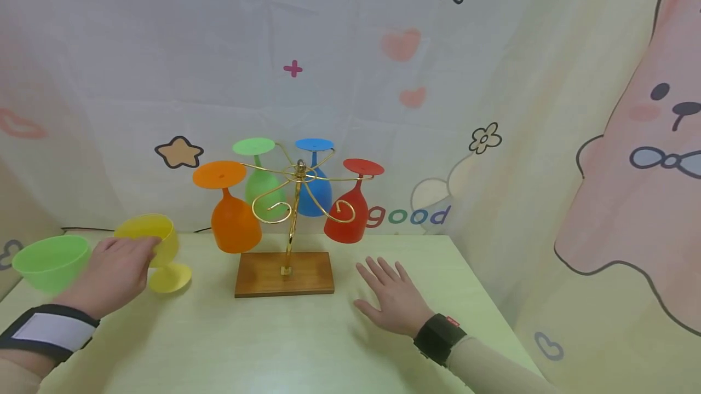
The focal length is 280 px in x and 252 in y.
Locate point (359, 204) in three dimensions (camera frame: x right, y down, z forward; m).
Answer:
(0.028, 0.015, 0.545)

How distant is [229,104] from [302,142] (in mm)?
178

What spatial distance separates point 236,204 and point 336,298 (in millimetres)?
328

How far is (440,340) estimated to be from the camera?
41.4 centimetres

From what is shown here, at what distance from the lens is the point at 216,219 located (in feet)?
1.561

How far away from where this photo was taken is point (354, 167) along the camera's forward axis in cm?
50.5

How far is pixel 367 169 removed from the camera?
0.508 m

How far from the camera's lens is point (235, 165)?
430mm

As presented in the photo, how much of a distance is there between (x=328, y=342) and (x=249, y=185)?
367 millimetres

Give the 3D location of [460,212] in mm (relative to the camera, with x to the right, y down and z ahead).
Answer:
(338, 50, 827)

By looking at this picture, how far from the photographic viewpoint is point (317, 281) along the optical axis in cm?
64.2

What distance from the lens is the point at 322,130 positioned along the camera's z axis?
2.041 ft

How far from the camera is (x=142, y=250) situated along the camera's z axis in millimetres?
407

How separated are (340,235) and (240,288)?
0.247 m

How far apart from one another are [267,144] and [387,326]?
16.20 inches

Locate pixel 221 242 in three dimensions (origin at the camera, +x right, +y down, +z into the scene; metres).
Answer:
(-0.221, 0.089, 0.498)

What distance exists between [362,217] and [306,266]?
22.1cm

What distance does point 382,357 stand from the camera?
0.530m
